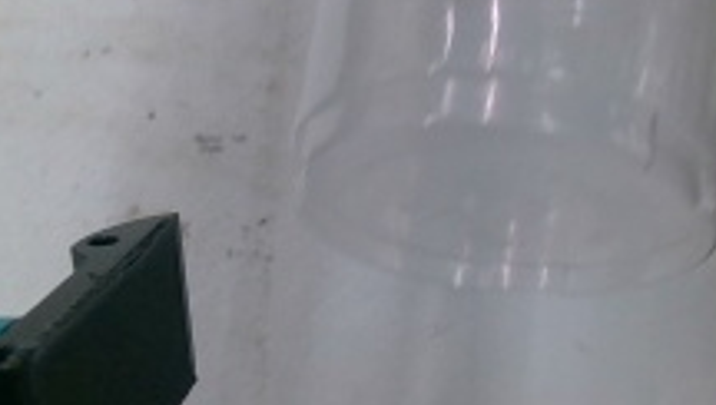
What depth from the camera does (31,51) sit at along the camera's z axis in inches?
9.45

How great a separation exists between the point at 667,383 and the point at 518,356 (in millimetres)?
45

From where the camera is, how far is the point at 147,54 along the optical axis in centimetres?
23.8

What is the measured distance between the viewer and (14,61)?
0.240m

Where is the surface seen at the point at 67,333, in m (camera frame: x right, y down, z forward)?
(-0.032, 0.015, 0.082)

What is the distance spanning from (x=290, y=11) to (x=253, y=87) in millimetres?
28

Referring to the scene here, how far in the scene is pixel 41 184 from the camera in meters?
0.230

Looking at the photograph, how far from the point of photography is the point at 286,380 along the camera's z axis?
21.1 cm

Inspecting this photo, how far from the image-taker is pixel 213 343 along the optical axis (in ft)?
0.705

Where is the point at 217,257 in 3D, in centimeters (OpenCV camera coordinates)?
(-4.2, 1.7, 22.1)

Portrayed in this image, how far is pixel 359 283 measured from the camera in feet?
0.708

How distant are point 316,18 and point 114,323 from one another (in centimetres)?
16.4

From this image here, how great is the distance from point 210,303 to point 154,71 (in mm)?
77

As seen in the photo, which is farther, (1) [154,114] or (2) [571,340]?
(1) [154,114]

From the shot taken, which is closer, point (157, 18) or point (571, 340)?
point (571, 340)

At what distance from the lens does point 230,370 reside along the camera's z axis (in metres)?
0.213
